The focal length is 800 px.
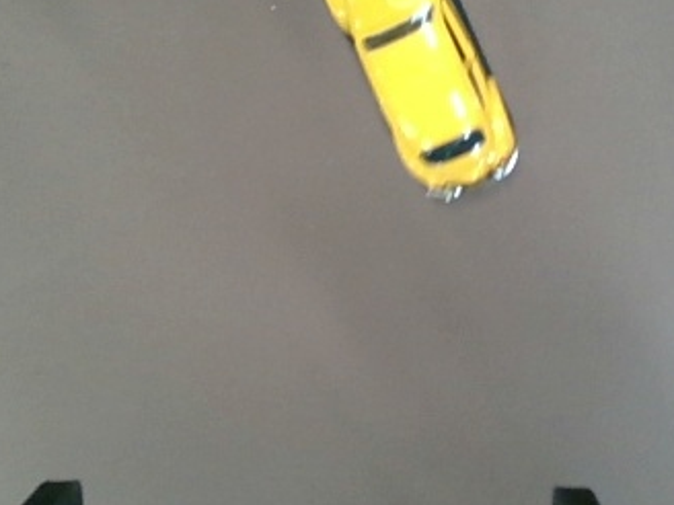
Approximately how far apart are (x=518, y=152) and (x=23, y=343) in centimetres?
26.2

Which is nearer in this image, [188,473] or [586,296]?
[586,296]

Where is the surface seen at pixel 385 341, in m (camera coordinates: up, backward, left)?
(-0.041, -0.369, -0.023)

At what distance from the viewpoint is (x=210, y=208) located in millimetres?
364

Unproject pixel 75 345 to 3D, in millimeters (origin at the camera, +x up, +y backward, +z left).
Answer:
(-46, -404, 130)

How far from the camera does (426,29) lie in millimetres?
287

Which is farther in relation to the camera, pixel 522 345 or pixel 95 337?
pixel 95 337

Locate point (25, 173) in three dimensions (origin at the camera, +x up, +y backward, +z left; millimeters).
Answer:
(37, -376, 145)

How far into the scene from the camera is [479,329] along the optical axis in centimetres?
35.8

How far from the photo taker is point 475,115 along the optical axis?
297 mm

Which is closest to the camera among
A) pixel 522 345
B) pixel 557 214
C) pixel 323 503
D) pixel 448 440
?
pixel 557 214

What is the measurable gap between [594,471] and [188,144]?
0.788 feet

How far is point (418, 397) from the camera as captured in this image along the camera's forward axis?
376mm

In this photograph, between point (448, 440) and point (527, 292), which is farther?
point (448, 440)

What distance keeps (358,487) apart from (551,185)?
179 millimetres

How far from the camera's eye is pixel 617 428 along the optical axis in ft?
1.19

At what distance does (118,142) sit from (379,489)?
208mm

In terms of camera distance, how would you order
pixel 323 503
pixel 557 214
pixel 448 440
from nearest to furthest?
1. pixel 557 214
2. pixel 448 440
3. pixel 323 503

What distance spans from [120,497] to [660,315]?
0.29m

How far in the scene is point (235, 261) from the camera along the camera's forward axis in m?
0.37

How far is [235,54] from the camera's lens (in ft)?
1.11

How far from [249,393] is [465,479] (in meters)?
0.11

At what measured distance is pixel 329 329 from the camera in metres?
0.37
